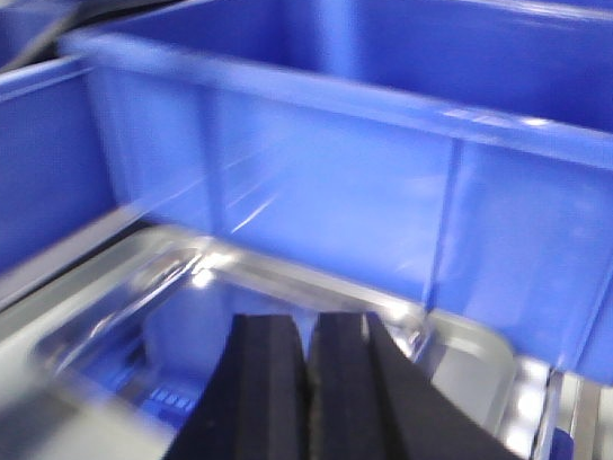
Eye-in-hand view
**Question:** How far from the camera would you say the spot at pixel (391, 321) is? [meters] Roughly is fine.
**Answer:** 0.41 m

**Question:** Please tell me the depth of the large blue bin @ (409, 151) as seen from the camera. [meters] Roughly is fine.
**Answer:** 0.36 m

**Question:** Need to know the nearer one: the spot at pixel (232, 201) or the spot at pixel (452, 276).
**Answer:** the spot at pixel (452, 276)

